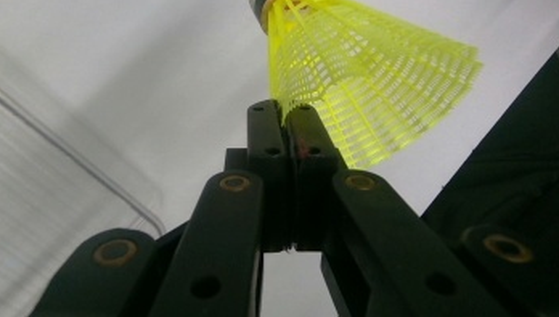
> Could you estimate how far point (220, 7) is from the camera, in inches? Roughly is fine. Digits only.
8
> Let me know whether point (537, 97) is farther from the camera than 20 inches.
No.
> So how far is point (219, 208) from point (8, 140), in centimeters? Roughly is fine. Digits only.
15
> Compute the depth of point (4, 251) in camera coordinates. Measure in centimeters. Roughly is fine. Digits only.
17
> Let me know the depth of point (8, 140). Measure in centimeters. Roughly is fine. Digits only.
16
